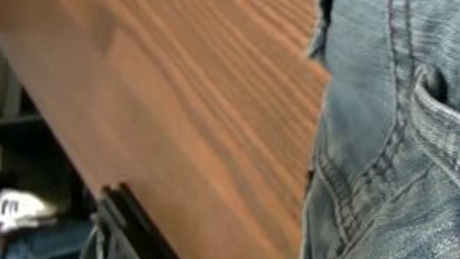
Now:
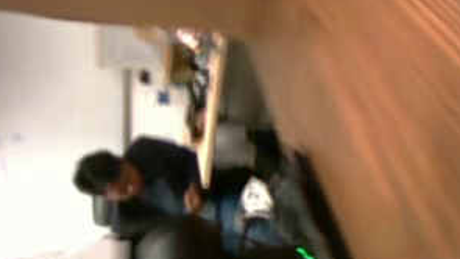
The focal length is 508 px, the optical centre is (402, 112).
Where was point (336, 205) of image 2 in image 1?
[181, 251]
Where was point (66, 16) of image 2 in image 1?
out of view
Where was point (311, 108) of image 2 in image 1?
[123, 132]
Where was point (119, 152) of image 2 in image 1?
out of view
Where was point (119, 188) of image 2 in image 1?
out of view
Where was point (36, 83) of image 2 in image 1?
out of view
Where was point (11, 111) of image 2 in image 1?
out of view
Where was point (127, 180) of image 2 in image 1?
out of view
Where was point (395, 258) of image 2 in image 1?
out of view
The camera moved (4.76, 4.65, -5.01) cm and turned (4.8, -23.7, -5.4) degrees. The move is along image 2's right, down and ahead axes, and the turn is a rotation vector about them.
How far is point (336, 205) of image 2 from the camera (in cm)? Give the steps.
In image 1: (181, 251)
Lens distortion: small
Without the rotation = (181, 251) rotated by (-4.8, 23.7, 5.4) degrees = (388, 273)
Shift in y = 273 - 205 = 68 px
Pixels from centre = 273 - 112 = 161 px
Depth = (focal length × move down - pixels from centre × move ahead) / shift = (508 × 4.65 - 161 × (-5.01)) / 68 = (2362.2 - (-806.61)) / 68 = 3168.81 / 68 = 46.6 cm
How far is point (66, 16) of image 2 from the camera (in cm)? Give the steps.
In image 1: out of view, so can't triangulate
Depth by eye ≈ 74.5 cm
